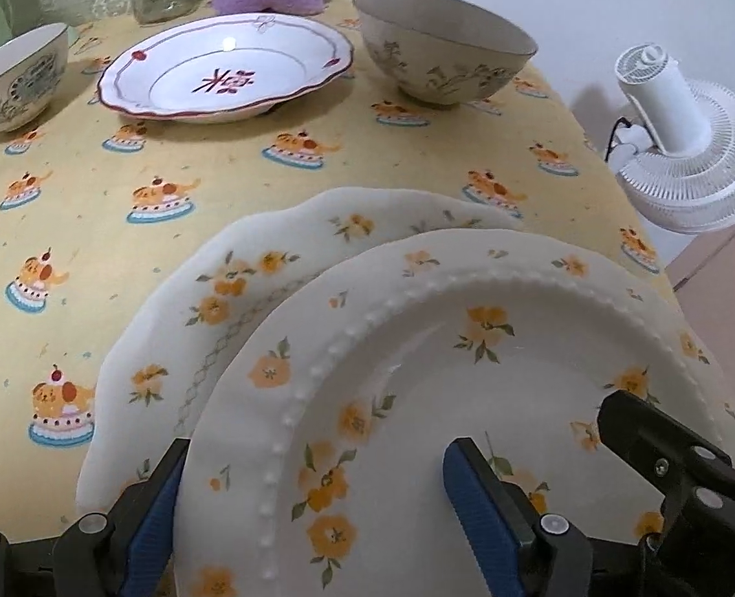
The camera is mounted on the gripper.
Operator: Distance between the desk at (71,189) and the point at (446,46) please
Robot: 23.4 centimetres
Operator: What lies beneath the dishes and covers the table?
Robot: A yellow patterned tablecloth
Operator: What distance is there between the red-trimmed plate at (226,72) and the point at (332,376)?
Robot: 26.0 centimetres
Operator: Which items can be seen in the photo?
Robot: Plates, bowls, a tablecloth, a fan and gripper fingers
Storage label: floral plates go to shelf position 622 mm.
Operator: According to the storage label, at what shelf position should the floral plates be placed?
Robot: The floral plates should be placed at shelf position 622 mm.
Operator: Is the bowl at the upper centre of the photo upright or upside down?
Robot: The bowl is upright, with its opening facing upwards.
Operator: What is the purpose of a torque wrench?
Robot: A torque wrench is used to tighten a fastener to a specified torque.
